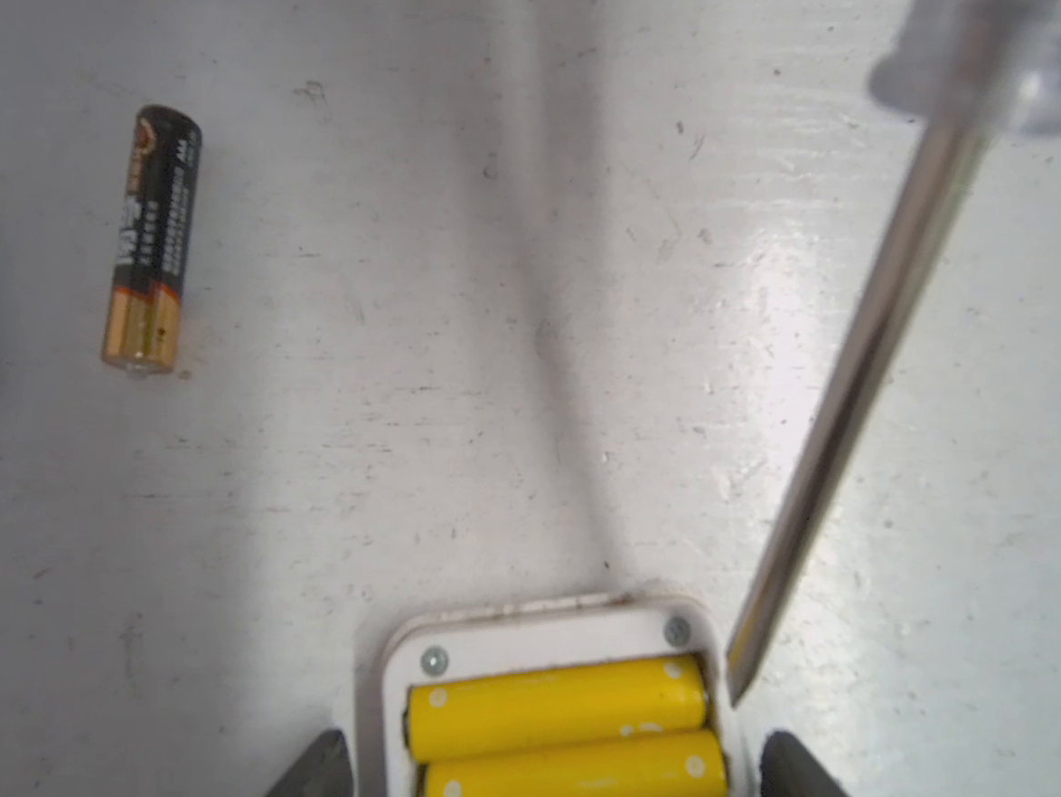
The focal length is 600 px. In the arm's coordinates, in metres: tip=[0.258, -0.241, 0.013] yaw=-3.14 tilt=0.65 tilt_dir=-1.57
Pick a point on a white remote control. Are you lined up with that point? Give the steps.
White remote control: at (540, 639)
Going straight down, the gripper lands at: (541, 767)
Error right in the image: about 0.000 m
Error up in the image: about 0.019 m
Image right, in the arm's axes = (cos(yaw), sin(yaw)) = (cos(-3.14), sin(-3.14)) = (-1.000, -0.002)
Image up, in the arm's axes = (-sin(yaw), cos(yaw)) = (0.002, -1.000)
Move = error right * image right + error up * image up = 0.000 * (-1.000, -0.002) + 0.019 * (0.002, -1.000) = (0.000, -0.019) m
Target = tip + move = (0.258, -0.241) + (0.000, -0.019) = (0.258, -0.260) m
Length of the move = sqrt(0.000^2 + (-0.019)^2) = 0.019 m
Lined up (within 0.02 m)? 0.019 < 0.02, so yes
